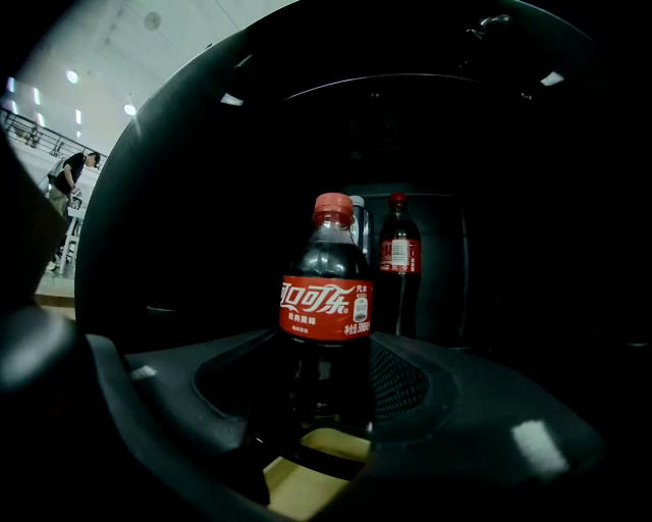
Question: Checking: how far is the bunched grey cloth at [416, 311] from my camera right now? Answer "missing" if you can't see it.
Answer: missing

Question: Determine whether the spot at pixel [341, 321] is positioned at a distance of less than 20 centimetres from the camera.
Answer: Yep

